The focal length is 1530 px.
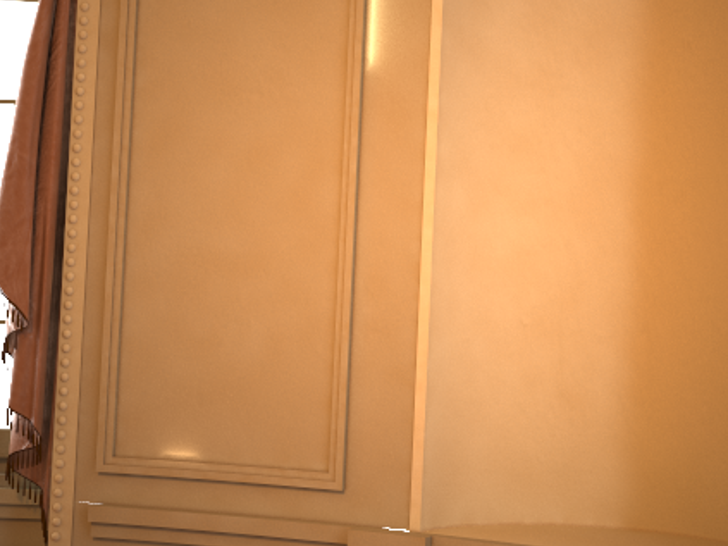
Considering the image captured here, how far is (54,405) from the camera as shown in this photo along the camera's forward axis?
419cm

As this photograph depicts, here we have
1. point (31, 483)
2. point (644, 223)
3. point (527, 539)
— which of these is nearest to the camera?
point (527, 539)

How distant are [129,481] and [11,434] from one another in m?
0.38

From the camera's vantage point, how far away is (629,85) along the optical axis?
4.07 meters

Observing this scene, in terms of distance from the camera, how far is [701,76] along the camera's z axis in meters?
3.97

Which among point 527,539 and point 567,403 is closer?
point 527,539

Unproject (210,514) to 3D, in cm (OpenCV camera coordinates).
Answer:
(-40, 63, 403)

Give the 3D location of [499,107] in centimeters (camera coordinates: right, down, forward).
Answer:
(36, -44, 403)

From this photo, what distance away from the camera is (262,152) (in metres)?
4.06

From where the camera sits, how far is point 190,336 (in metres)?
4.10

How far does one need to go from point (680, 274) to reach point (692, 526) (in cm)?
65

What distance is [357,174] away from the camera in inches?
155

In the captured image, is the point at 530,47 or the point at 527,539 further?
the point at 530,47

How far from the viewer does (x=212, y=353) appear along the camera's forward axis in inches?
161

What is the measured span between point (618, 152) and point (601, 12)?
15.0 inches

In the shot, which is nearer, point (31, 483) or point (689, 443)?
point (689, 443)

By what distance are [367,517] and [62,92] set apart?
141cm

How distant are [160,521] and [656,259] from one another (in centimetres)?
148

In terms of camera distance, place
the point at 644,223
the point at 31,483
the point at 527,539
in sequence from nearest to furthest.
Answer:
1. the point at 527,539
2. the point at 644,223
3. the point at 31,483

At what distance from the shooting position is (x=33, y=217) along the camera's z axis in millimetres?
4161

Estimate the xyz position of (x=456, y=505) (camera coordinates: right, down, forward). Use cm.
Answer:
(24, 60, 396)

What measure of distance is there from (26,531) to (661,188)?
6.70 ft

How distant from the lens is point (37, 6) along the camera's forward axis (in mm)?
4437
